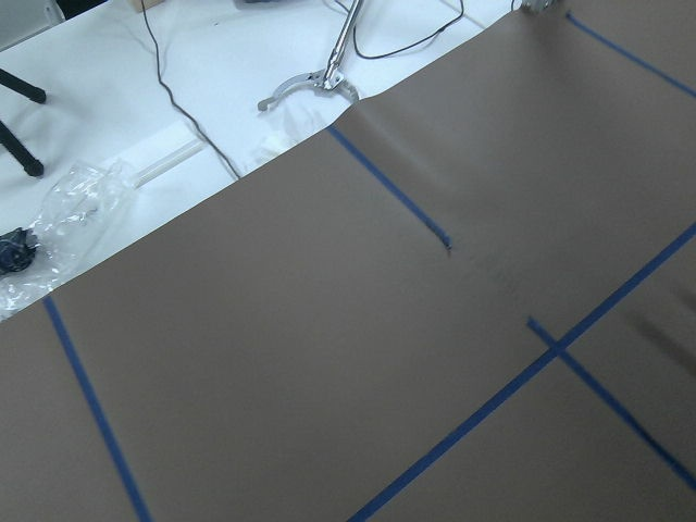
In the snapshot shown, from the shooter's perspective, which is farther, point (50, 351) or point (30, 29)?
point (30, 29)

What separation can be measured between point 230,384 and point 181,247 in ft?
0.60

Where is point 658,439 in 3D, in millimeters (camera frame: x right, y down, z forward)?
(281, 160, 457)

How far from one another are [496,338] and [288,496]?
251 millimetres

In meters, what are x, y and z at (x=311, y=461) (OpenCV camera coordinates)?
(-0.034, 0.182, 0.467)

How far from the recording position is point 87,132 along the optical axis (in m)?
0.84

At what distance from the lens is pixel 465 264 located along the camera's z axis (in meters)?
0.56

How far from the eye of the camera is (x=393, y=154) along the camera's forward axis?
64.5cm

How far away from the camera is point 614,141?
24.91 inches

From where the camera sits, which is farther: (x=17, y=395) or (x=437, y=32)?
(x=437, y=32)

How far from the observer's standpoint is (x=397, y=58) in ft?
2.91

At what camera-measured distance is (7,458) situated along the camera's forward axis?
0.48 meters

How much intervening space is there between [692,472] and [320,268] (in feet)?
1.31

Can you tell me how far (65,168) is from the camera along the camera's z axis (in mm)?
808

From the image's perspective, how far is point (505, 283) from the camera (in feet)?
1.79

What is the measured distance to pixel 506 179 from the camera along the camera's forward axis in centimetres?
61.4

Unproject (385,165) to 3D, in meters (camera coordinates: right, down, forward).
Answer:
(0.046, -0.124, 0.636)

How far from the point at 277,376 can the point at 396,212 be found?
235 mm

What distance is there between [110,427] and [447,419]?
0.33 m

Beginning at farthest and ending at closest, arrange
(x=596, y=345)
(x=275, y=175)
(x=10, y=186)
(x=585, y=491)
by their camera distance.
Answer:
(x=10, y=186) → (x=275, y=175) → (x=596, y=345) → (x=585, y=491)

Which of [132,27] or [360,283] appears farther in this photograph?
[132,27]

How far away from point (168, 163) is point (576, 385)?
65.1cm

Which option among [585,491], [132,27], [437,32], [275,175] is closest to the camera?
[585,491]
